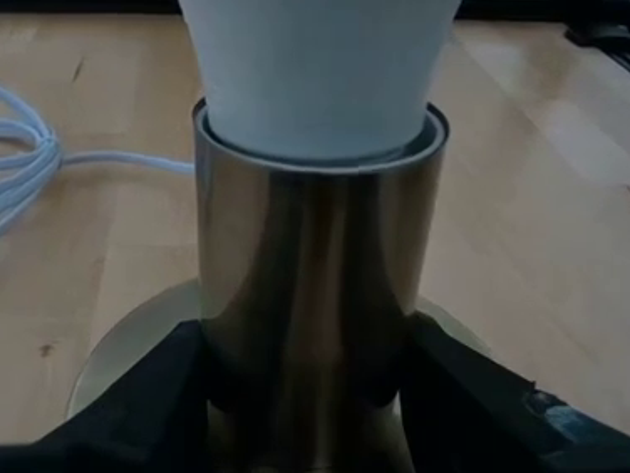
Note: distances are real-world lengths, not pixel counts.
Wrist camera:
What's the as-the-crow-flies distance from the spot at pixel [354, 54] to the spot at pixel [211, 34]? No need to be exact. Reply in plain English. The distance from the spot at pixel [354, 54] to the spot at pixel [211, 34] is 2 centimeters.
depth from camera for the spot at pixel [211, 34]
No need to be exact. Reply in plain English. Looking through the camera, the spot at pixel [211, 34] is about 7 centimeters away.
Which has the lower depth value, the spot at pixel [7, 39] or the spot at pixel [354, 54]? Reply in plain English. Of the spot at pixel [354, 54] and the spot at pixel [7, 39], the one nearer the lens is the spot at pixel [354, 54].
